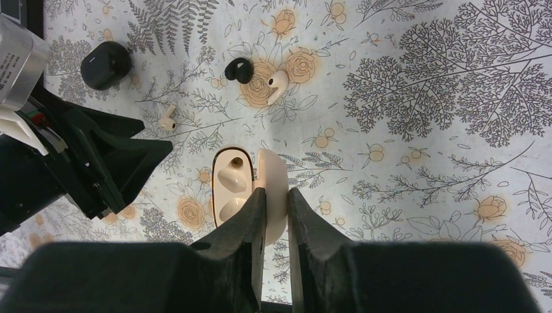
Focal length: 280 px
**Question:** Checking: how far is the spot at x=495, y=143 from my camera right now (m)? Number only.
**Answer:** 0.20

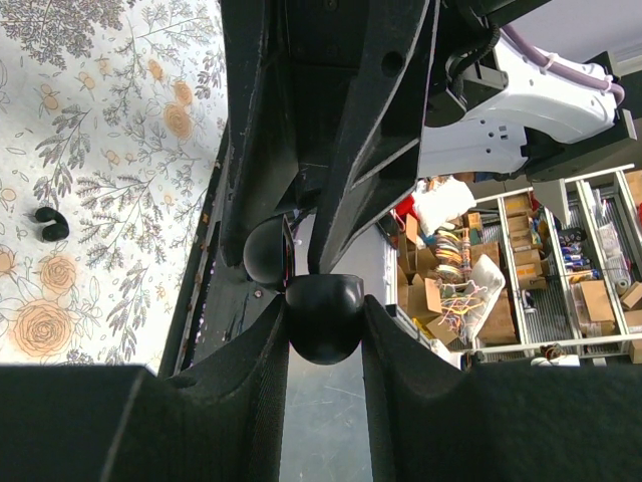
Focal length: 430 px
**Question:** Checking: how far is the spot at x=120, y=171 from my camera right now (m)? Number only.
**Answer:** 0.40

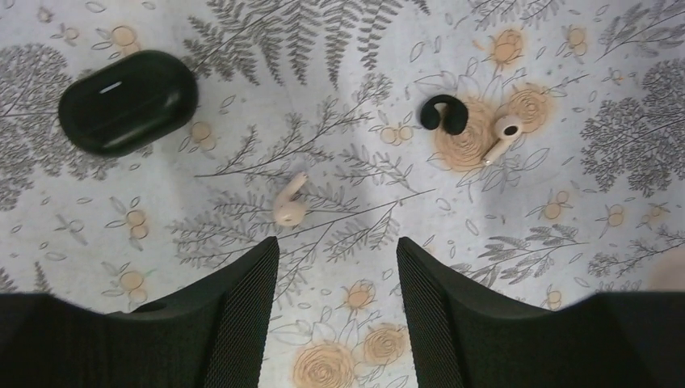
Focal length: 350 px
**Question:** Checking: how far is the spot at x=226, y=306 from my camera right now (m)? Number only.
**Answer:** 0.08

